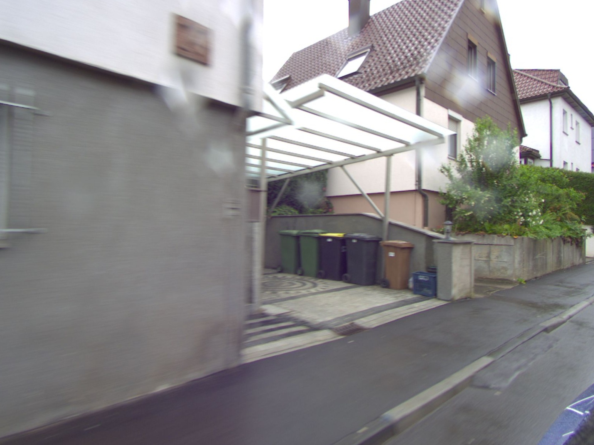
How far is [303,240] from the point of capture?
30.6ft

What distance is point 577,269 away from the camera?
11.9 m

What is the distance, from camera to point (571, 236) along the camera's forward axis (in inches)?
487

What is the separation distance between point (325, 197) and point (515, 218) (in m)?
5.32

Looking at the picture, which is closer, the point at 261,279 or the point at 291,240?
the point at 261,279

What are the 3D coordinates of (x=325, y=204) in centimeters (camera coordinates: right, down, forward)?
(92, -55, 1254)

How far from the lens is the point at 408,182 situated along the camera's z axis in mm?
10993

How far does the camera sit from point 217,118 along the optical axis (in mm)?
3416

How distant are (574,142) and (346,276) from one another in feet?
70.5

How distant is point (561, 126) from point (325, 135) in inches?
787

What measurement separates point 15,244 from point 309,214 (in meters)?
7.97

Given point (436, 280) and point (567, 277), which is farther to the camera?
point (567, 277)

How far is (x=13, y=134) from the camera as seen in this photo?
2304 millimetres

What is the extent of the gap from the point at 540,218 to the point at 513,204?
882 mm

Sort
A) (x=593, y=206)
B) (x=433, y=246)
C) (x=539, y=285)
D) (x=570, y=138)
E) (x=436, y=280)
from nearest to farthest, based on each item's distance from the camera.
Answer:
(x=436, y=280), (x=433, y=246), (x=539, y=285), (x=593, y=206), (x=570, y=138)

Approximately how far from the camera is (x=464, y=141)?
1241 centimetres

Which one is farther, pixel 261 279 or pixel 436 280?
pixel 261 279

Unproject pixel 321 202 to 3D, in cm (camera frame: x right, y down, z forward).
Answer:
(78, -63, 1243)

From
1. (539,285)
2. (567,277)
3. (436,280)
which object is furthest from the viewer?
(567,277)

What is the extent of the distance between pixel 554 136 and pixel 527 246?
15794 millimetres

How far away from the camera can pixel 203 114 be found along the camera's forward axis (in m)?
3.29

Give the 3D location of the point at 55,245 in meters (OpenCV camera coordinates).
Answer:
(-1.61, 0.15, 2.45)

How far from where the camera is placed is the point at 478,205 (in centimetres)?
1058
